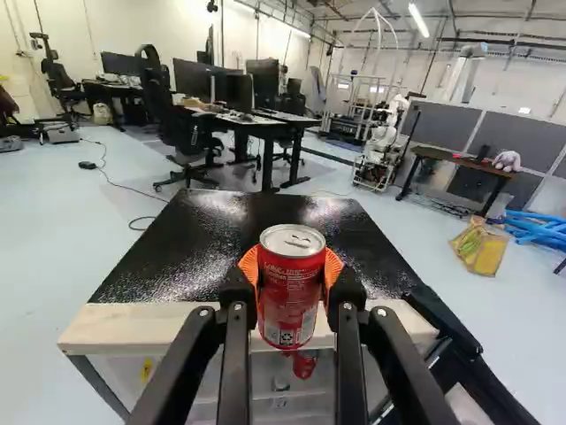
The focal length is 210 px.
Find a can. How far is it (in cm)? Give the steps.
Location: (292, 305)
Edge pixels: (291, 224), (291, 349)
Apparent size = 349 - 224 = 125 px
Real size: about 11.5 cm
Distance from the camera = focal length * real size / apparent size = 210 * 11.5 / 125 = 19.3 cm
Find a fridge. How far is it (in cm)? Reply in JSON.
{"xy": [169, 265], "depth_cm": 32.5}
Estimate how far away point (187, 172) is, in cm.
235.9
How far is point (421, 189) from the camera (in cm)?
307.9
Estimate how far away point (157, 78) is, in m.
1.53
